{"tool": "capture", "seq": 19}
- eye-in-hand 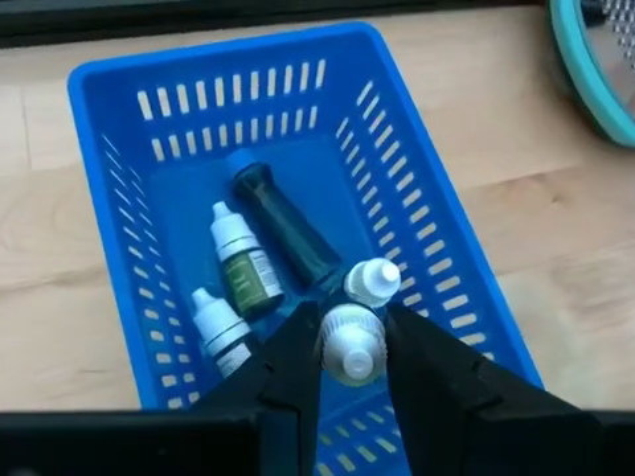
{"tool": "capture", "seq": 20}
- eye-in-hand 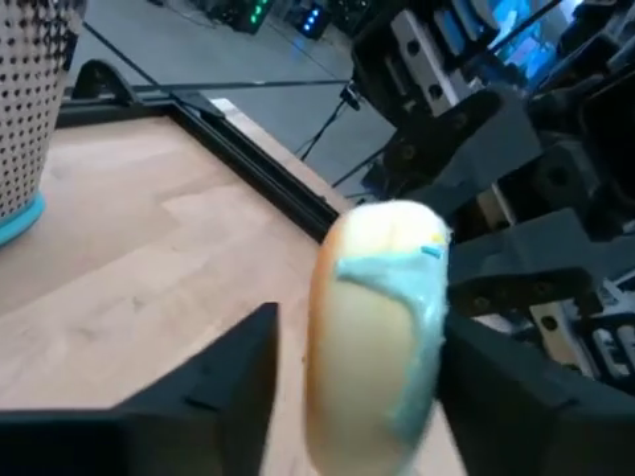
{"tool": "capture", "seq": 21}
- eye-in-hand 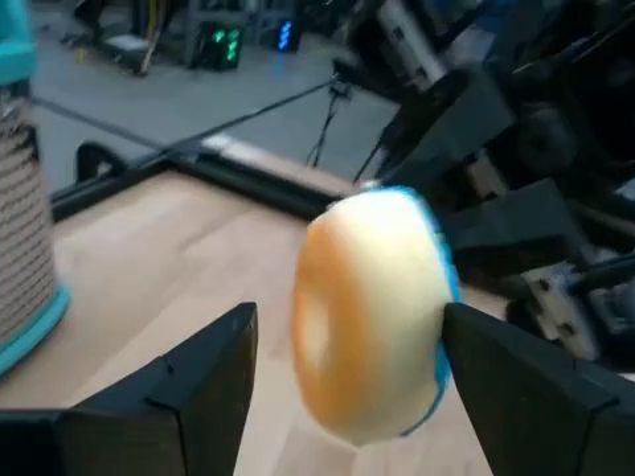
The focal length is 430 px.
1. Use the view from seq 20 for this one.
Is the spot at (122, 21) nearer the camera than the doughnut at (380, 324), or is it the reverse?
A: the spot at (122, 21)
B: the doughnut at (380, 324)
B
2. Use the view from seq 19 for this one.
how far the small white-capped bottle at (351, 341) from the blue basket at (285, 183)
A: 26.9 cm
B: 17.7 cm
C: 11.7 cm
C
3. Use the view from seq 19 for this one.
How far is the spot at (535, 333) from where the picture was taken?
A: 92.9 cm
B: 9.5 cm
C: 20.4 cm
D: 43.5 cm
C
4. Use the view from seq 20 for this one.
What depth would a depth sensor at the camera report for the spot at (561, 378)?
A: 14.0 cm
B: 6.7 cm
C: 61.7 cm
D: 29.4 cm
B
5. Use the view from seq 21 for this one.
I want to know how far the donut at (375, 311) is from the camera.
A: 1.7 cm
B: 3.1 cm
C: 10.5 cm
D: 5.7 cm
C
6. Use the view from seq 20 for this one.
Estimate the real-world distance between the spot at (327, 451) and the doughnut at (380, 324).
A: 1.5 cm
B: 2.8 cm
B
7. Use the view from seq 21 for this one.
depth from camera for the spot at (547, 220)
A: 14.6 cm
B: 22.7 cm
A
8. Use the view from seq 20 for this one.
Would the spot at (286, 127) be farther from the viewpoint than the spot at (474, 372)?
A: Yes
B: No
A
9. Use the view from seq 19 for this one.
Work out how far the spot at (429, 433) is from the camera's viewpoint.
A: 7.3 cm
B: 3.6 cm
A
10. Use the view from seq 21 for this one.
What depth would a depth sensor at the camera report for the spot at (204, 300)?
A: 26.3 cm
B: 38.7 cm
B
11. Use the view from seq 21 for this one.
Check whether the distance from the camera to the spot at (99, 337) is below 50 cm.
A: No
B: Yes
B
